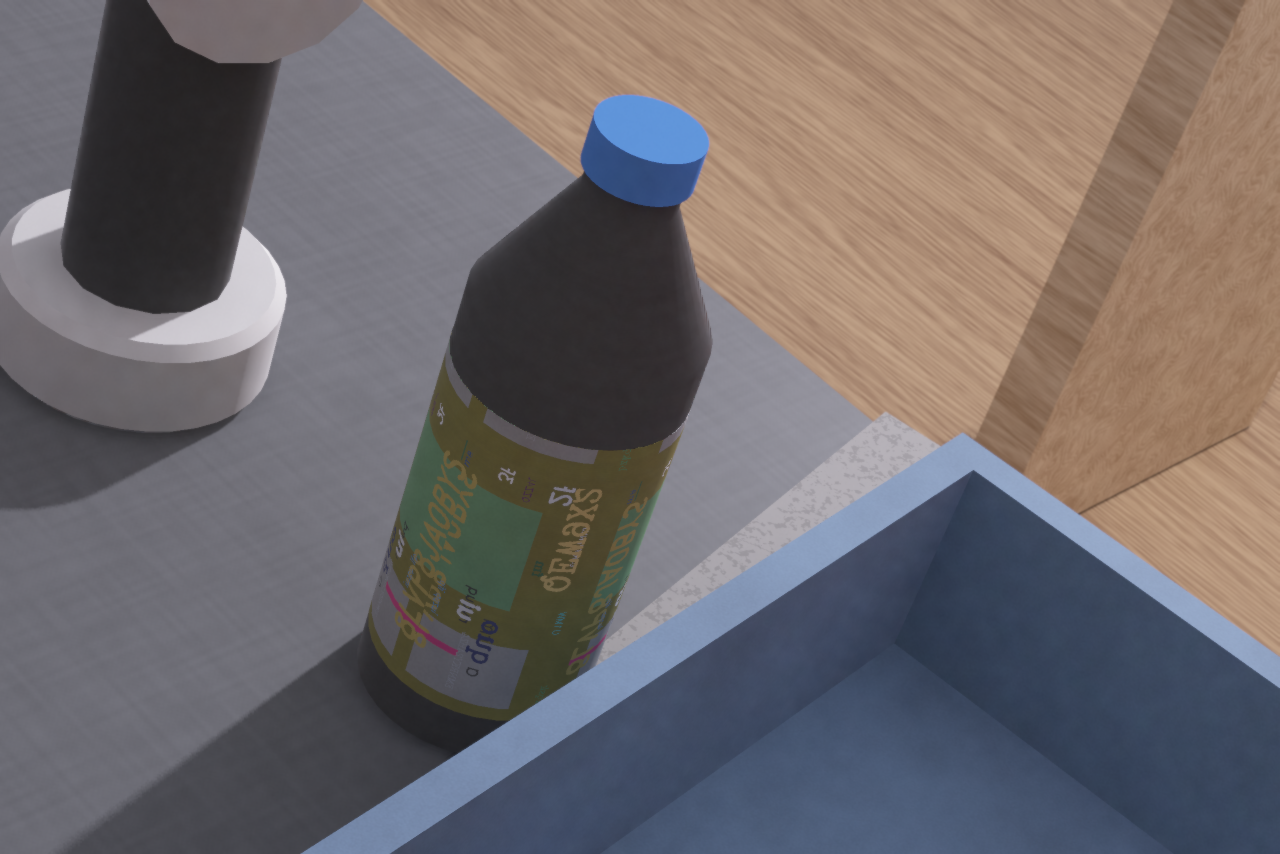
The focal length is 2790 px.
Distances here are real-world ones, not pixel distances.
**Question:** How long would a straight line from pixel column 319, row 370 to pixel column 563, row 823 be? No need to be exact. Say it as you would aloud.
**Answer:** twenty-three centimetres

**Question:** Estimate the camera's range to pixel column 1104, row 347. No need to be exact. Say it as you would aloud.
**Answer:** two hundred seven centimetres

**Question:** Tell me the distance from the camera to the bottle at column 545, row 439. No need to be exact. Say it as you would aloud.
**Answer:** seventy-two centimetres

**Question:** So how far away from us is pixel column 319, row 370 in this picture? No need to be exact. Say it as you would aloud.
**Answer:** ninety-one centimetres

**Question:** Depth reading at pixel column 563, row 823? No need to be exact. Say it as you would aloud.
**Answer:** seventy-three centimetres

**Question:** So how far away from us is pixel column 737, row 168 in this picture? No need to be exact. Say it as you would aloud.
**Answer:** two hundred fifty-three centimetres

